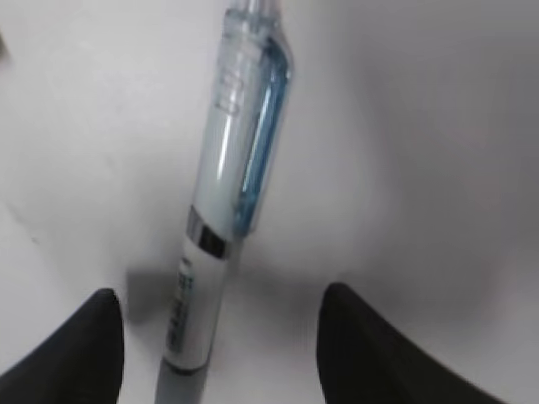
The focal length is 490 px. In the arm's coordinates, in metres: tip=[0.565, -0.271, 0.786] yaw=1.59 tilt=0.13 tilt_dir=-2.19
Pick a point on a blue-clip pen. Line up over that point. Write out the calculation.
Blue-clip pen: pixel (225, 200)
Spot straight below the gripper: (222, 324)
Gap right in the picture ≈ 0.001 m
Gap up in the picture ≈ 0.033 m
Picture right, in the arm's axes = (cos(yaw), sin(yaw)) = (cos(1.59), sin(1.59)) = (-0.019, 1.000)
Picture up, in the arm's axes = (-sin(yaw), cos(yaw)) = (-1.000, -0.019)
Move = gap right · picture right + gap up · picture up = 0.001 · (-0.019, 1.000) + 0.033 · (-1.000, -0.019) = (-0.033, 0.000) m
Target = tip + move = (0.565, -0.271) + (-0.033, 0.000) = (0.532, -0.271) m
Length of the move = √((-0.033)² + 0.000²) = 0.033 m
Already lined up (within 0.02 m)? 0.033 ≥ 0.02, so no
